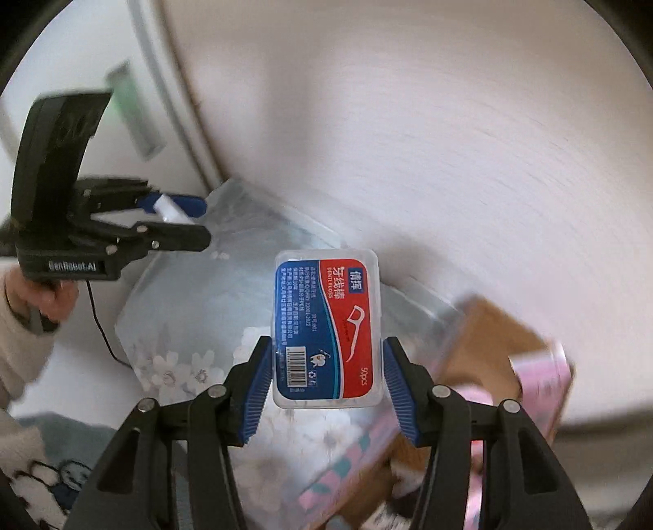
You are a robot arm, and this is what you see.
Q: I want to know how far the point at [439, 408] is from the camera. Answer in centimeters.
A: 6.5 cm
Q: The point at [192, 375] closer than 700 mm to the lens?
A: Yes
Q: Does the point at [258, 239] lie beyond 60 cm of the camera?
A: No
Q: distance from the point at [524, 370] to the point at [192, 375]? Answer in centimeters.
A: 47.9 cm
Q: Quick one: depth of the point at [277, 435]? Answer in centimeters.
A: 26.7 cm
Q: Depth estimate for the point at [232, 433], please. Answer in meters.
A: 0.059 m
